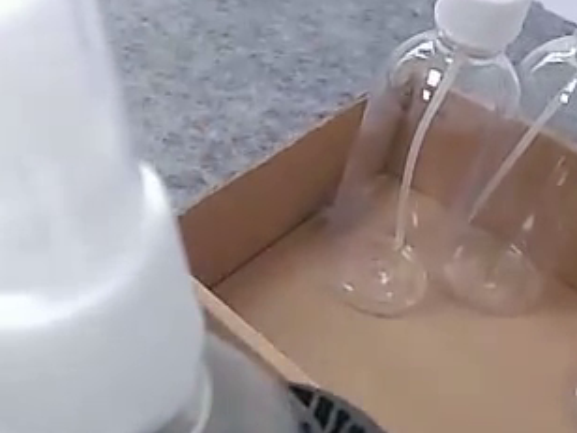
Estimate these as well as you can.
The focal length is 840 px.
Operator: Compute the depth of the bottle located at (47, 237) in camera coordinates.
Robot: The depth is 8 cm.
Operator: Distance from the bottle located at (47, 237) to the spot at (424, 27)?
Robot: Looks like 41 cm.
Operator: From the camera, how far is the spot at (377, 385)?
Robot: It's roughly 29 cm from the lens.
